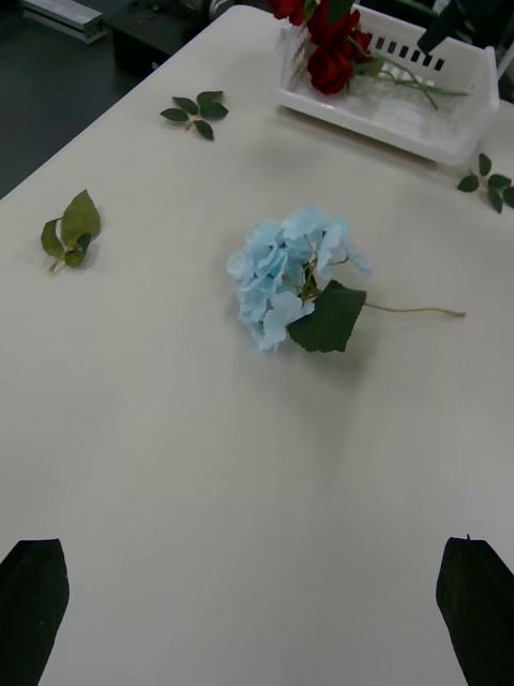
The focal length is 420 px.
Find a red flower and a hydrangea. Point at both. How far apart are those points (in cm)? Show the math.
Red flower: at (329, 70), depth: about 76.6 cm
Hydrangea: at (270, 274), depth: about 43.9 cm
Offset in the image plane: about 44.9 cm
Depth offset = 76.6 - 43.9 = 32.7 cm
Total distance = sqrt(offset in the image plane^2 + depth offset^2) = sqrt(44.9^2 + 32.7^2) = 55.5 cm
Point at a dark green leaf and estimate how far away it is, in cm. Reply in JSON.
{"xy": [334, 315], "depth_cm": 40.9}
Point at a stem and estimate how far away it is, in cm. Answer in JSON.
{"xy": [450, 313], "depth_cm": 54.7}
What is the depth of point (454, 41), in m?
0.793
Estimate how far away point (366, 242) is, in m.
0.593
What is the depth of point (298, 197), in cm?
62.0
